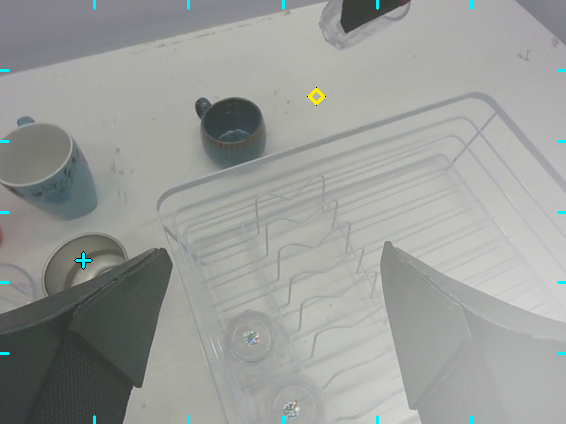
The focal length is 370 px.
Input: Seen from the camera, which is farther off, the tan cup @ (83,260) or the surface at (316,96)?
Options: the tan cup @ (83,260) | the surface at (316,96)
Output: the surface at (316,96)
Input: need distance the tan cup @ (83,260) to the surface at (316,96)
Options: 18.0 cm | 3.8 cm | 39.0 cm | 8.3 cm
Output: 39.0 cm
